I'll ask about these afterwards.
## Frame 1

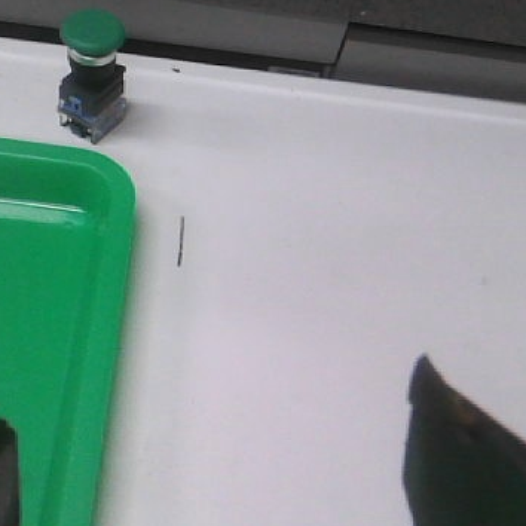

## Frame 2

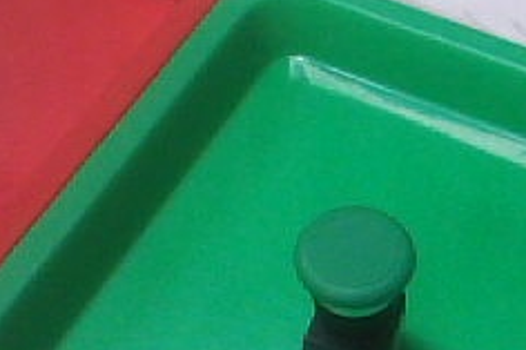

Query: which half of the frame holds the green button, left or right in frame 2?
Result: Right.
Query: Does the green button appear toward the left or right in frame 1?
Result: Left.
